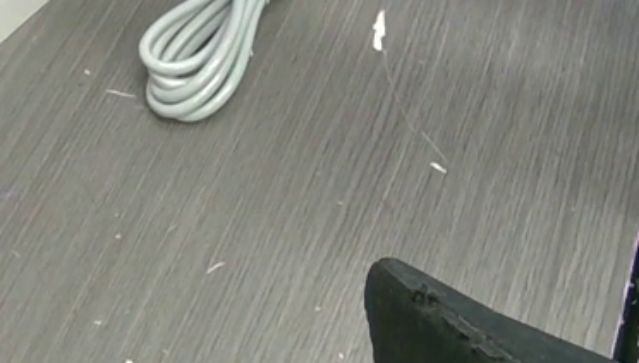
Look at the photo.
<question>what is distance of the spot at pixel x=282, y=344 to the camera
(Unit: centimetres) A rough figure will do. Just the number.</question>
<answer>34</answer>
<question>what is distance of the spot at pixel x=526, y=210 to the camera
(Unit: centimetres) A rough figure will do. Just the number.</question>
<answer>39</answer>
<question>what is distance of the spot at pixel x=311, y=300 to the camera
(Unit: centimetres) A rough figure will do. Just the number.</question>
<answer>35</answer>
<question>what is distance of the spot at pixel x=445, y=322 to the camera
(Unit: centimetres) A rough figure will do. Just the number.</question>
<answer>11</answer>
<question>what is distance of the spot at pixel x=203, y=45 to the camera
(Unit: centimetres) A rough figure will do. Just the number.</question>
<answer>41</answer>
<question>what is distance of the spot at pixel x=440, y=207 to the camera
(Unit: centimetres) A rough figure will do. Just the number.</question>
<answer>38</answer>
